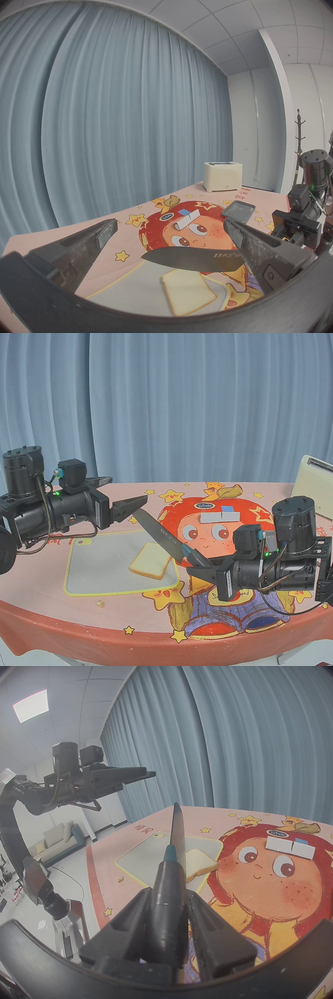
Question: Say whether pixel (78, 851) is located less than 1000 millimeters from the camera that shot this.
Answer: no

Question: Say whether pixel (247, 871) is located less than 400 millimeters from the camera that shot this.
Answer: yes

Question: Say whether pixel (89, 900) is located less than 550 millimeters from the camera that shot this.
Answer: no

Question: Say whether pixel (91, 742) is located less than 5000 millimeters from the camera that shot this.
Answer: yes

